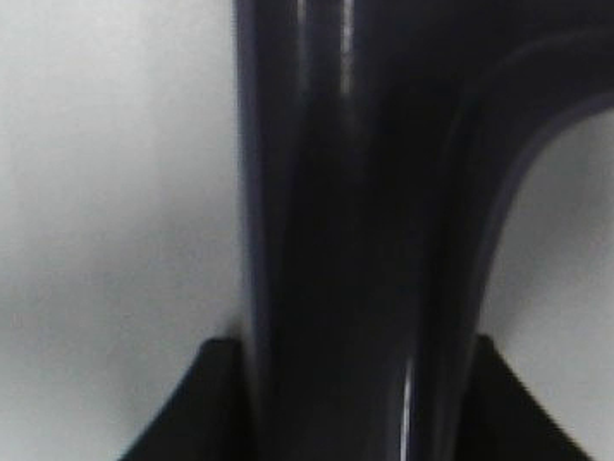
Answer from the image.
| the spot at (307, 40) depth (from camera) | 108 mm. |
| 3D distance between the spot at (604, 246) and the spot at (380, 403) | 39 mm. |
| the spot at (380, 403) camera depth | 123 mm. |
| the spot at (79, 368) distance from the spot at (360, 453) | 43 mm. |
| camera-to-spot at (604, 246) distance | 120 mm. |
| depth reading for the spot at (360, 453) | 126 mm. |
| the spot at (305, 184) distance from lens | 114 mm. |
